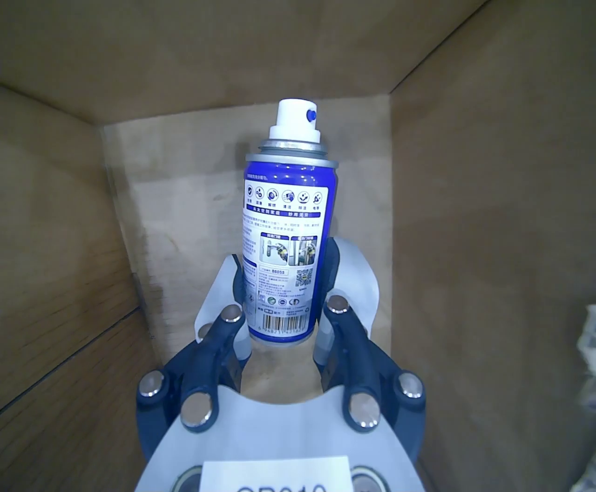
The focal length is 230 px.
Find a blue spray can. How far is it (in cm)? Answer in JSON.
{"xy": [290, 181], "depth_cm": 8.7}
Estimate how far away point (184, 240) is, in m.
0.181
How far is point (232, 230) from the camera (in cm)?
18.3
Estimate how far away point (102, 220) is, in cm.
15.6
